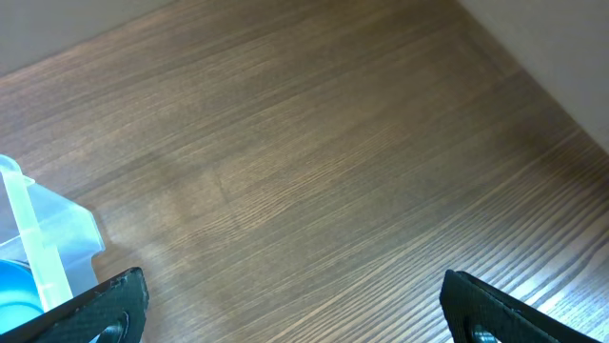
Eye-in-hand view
the container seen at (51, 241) left-right relation to gripper: left
the container forward offset from fingertips along the approach axis: 15.4 centimeters
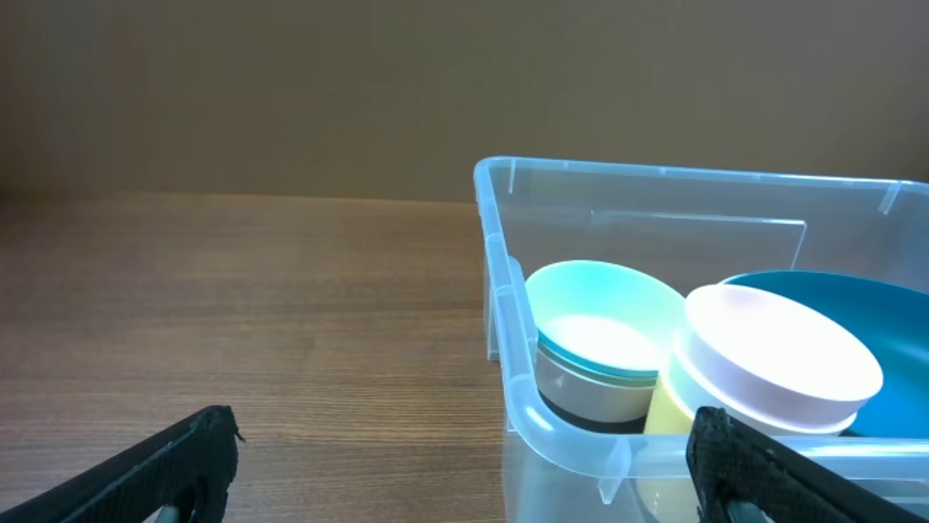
the container seen at (698, 225) left-right relation to gripper: right
the blue bowl seen at (878, 310) forward offset from fingertips along the approach axis: 22.8 centimeters
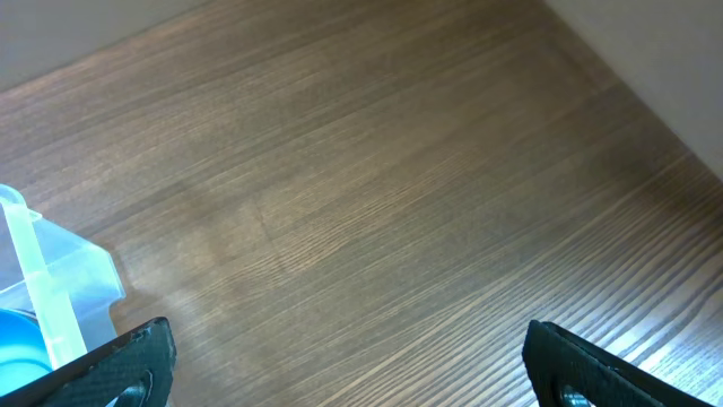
the container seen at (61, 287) left-right relation to gripper: left
the container forward offset from fingertips along the approach axis: 13.4 centimeters
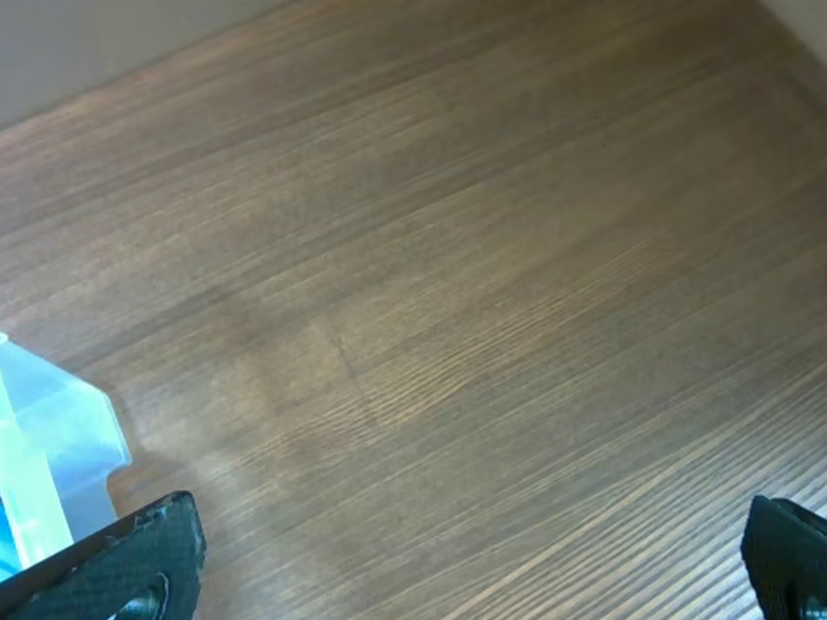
the container seen at (65, 447) left-right relation to gripper: left
the container seen at (65, 447) forward offset from fingertips along the approach axis: 18.6 centimeters
